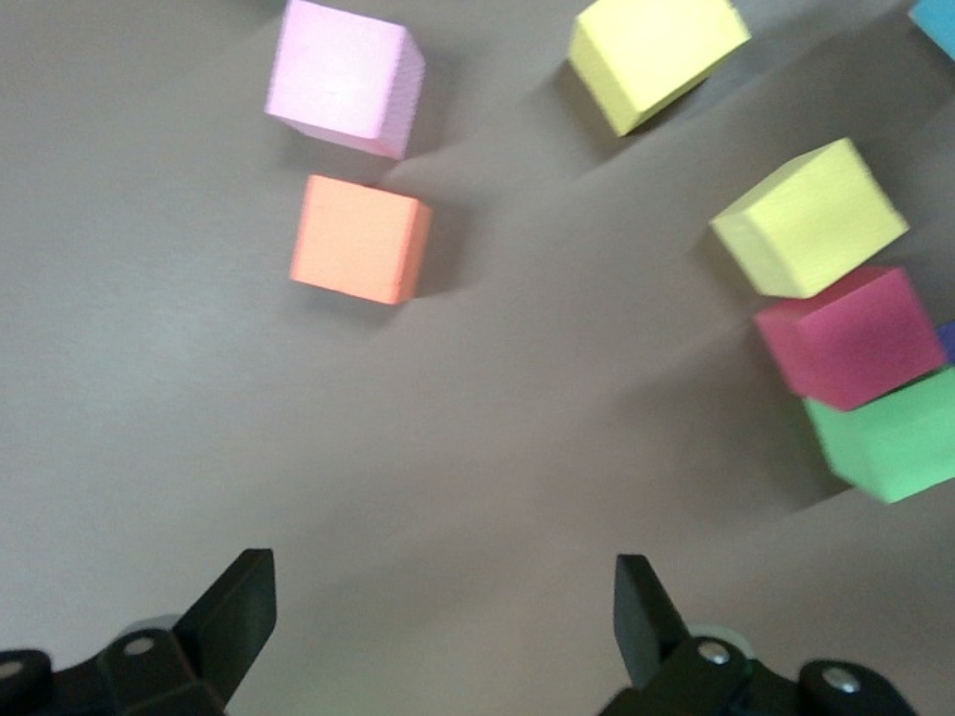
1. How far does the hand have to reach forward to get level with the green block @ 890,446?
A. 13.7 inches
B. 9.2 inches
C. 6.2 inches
C. 6.2 inches
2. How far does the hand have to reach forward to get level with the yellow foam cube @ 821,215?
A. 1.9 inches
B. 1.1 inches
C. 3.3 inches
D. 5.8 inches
D. 5.8 inches
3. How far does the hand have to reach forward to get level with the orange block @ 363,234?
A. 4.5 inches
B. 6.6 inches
B. 6.6 inches
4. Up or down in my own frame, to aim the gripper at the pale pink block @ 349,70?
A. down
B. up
B. up
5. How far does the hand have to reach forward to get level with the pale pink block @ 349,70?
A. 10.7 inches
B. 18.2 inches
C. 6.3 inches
C. 6.3 inches
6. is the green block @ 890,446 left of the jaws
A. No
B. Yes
A. No
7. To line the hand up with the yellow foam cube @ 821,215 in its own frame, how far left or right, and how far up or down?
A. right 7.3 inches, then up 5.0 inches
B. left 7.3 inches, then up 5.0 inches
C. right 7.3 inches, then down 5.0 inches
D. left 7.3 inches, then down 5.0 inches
A. right 7.3 inches, then up 5.0 inches
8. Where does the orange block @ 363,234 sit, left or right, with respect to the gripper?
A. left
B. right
A. left
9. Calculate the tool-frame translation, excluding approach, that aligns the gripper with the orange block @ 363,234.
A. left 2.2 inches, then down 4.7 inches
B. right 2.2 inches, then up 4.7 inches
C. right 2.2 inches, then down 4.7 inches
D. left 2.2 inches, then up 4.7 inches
D. left 2.2 inches, then up 4.7 inches
